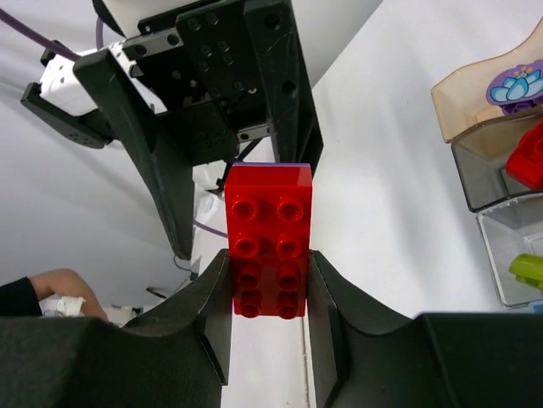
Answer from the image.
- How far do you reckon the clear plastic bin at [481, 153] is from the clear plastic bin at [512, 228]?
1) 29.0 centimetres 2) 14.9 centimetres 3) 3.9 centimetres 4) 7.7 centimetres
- 4
